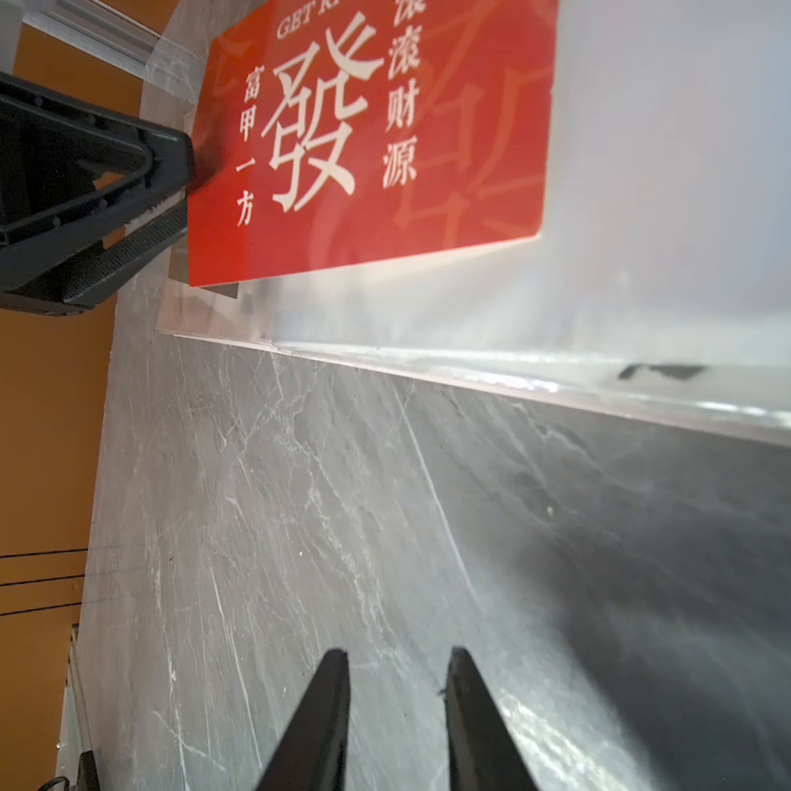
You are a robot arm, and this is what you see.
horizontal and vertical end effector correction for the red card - left by 0 inches / up by 4 inches
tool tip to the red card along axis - 3 inches
